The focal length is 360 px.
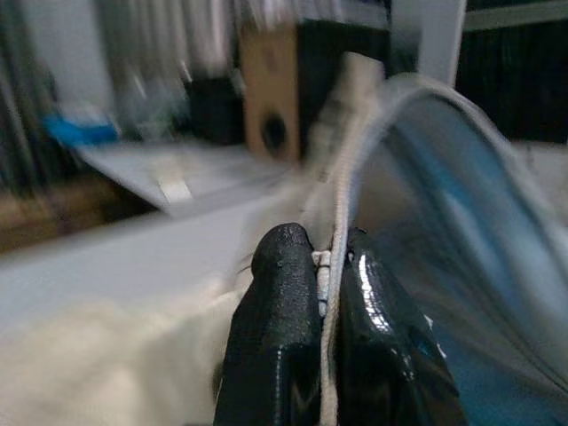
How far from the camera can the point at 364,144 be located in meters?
0.09

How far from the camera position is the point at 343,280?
0.228 feet

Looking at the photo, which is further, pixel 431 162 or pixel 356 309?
pixel 431 162

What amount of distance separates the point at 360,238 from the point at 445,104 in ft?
0.17

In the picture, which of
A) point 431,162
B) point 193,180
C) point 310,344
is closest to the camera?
point 310,344

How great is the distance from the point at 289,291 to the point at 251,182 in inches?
30.15

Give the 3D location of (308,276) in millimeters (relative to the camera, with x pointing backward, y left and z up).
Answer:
(-68, -5, -12)

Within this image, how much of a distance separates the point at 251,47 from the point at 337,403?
98.6 centimetres

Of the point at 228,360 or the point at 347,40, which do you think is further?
the point at 347,40

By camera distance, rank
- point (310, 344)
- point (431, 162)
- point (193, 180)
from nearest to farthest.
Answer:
point (310, 344), point (431, 162), point (193, 180)

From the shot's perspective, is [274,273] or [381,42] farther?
[381,42]

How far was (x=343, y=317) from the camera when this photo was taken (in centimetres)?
6.4

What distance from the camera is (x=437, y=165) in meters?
0.12

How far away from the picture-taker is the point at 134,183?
83.8 centimetres

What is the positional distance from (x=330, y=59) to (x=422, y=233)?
81.8 centimetres

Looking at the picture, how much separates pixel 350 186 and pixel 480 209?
65 mm

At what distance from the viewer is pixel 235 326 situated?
6.4cm

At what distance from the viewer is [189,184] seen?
32.22 inches

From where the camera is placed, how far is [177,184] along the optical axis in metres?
0.82

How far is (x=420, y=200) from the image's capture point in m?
0.12

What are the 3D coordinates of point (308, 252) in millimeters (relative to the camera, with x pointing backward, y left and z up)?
(-76, -5, -8)

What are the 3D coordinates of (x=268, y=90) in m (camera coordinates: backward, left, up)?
(-0.910, 0.041, 0.321)

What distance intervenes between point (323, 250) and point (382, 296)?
18 millimetres
